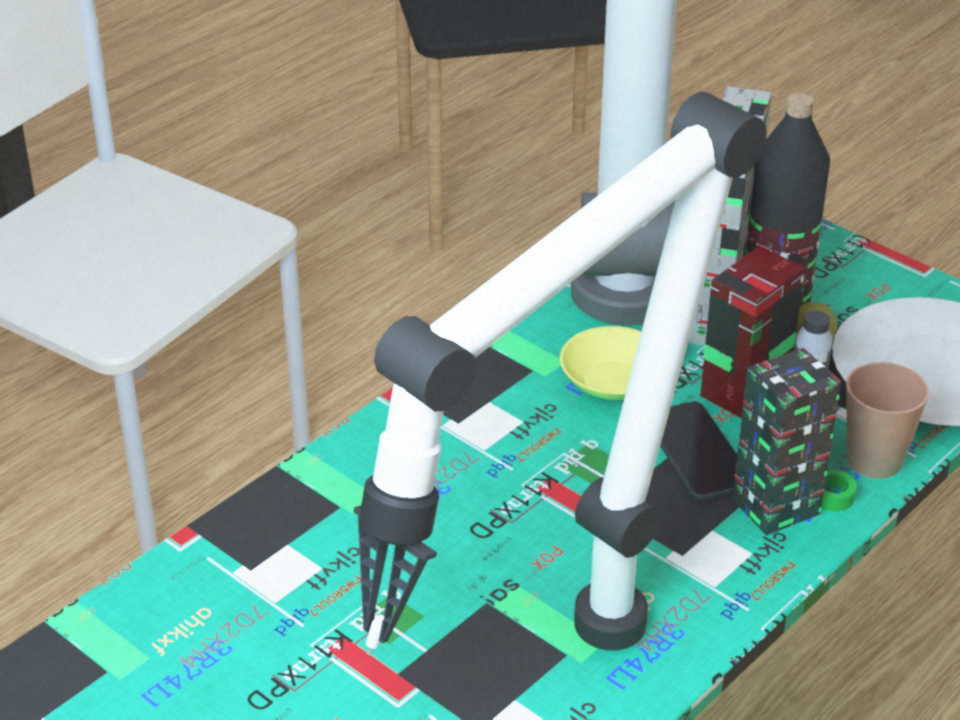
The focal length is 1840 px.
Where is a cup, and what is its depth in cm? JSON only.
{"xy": [882, 417], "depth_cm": 202.2}
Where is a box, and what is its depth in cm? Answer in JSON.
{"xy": [785, 440], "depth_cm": 193.7}
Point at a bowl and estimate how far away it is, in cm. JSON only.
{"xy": [601, 360], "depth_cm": 225.3}
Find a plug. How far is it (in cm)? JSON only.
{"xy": [374, 635], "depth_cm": 160.5}
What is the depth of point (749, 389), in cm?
195.6
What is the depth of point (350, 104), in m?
4.101
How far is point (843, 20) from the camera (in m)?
4.416
